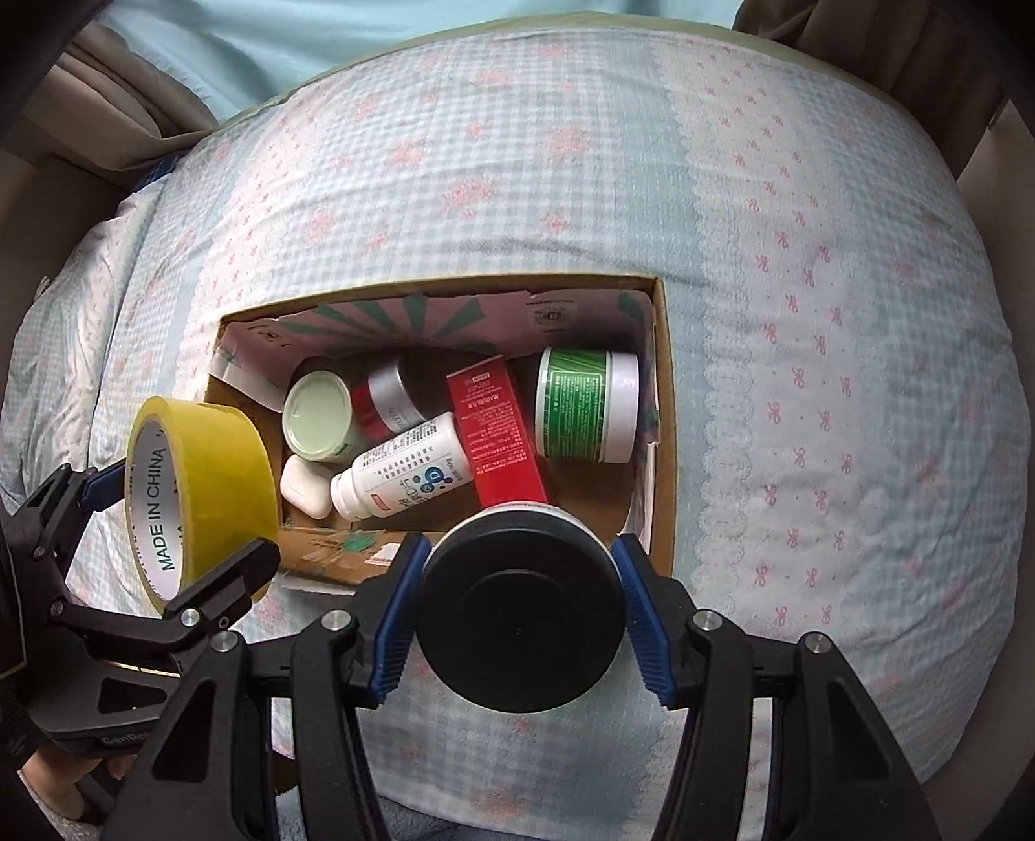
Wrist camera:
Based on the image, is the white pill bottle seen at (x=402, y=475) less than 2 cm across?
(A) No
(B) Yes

A

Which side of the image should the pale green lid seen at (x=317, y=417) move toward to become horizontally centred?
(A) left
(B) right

B

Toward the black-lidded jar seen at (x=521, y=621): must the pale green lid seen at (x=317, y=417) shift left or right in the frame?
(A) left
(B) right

B

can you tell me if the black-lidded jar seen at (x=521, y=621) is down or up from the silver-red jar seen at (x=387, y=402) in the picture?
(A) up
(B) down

B

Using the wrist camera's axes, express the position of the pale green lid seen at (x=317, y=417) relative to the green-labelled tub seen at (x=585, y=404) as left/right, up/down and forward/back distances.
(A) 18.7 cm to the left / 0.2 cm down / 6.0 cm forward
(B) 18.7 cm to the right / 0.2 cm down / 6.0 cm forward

A

